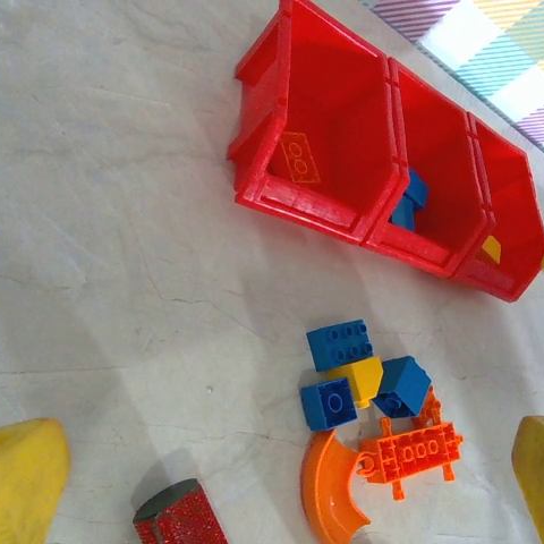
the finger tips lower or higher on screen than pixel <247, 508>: higher
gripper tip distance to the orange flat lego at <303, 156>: 327 millimeters
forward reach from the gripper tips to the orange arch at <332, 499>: 139 millimeters
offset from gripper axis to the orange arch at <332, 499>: 32 millimeters right, 203 millimeters down
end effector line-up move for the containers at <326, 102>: 42 millimeters right, 31 millimeters up
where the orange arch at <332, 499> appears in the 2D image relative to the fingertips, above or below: below
